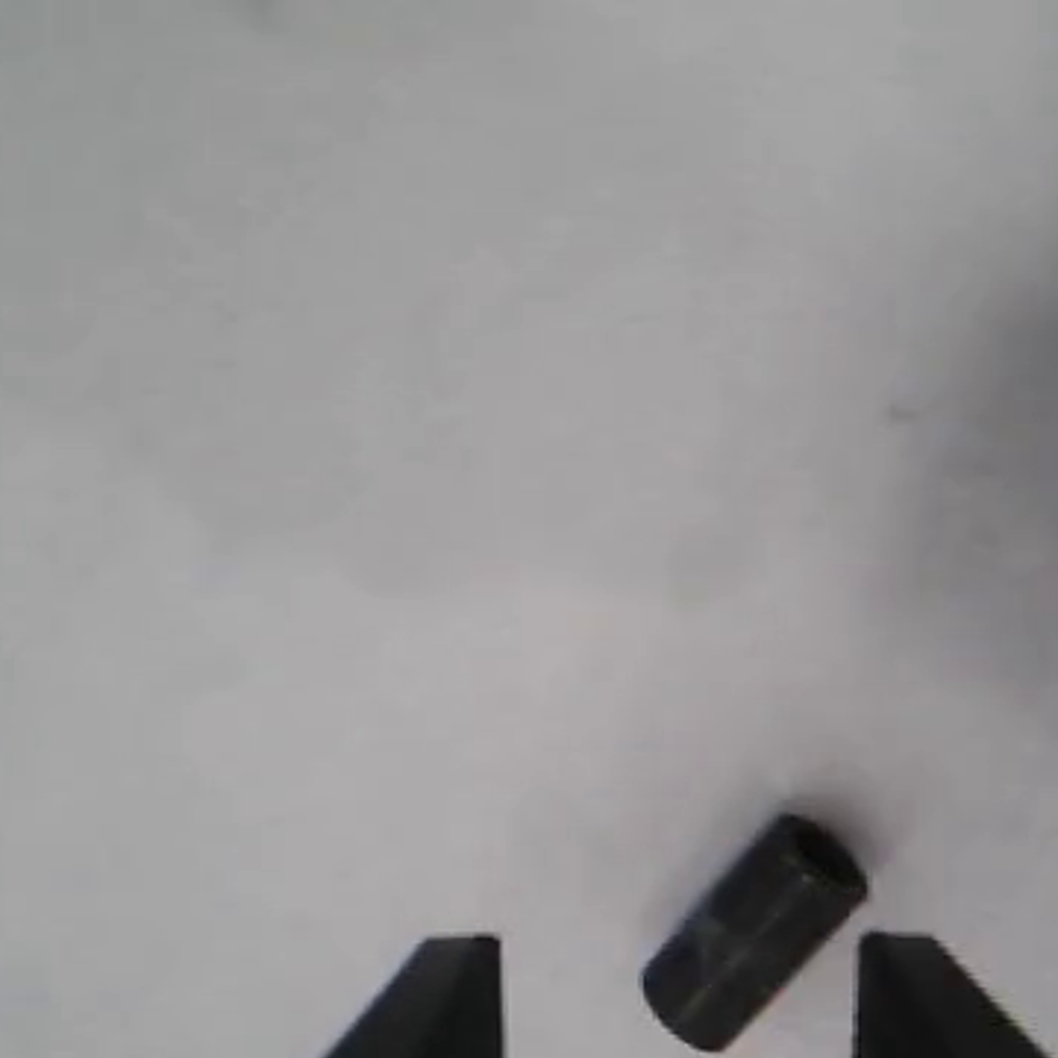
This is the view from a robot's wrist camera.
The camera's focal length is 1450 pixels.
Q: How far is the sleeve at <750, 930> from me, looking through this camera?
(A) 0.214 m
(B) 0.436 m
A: (A) 0.214 m
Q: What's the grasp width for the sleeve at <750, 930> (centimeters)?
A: 1.8 cm
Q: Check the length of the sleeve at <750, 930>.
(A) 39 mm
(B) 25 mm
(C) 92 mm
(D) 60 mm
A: (A) 39 mm
